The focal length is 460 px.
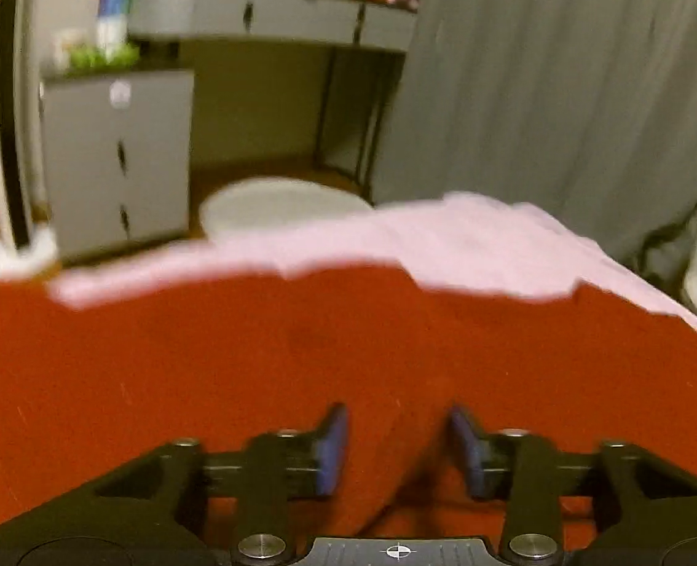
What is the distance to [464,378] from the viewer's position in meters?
0.272

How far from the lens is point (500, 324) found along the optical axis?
324 millimetres

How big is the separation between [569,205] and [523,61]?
1.424ft

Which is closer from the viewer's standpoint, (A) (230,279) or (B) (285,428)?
(B) (285,428)

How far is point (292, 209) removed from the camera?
1545mm

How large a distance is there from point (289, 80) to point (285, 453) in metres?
1.745

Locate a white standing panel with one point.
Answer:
[10, 99]

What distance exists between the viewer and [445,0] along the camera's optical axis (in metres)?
1.273

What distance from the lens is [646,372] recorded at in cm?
29.6

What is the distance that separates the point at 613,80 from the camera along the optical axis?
0.952 m

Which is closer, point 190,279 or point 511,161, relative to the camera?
point 190,279

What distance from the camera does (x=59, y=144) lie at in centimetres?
91.3

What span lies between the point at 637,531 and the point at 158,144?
1.224 m

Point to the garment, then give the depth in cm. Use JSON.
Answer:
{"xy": [210, 362], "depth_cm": 25.3}

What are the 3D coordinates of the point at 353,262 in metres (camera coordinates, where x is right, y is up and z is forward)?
(0.004, 0.015, 0.352)

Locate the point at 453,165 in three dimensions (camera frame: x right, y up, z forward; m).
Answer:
(0.325, 0.376, 1.411)

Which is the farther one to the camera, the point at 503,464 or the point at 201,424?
the point at 201,424

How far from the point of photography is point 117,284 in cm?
29.8

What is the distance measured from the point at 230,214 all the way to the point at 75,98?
2.204 ft
